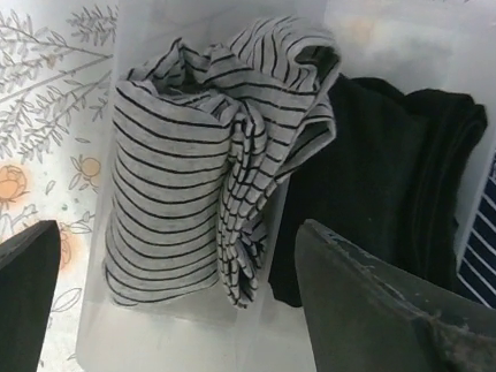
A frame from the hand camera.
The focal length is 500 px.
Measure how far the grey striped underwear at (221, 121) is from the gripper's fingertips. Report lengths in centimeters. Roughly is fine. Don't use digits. Four centimetres.
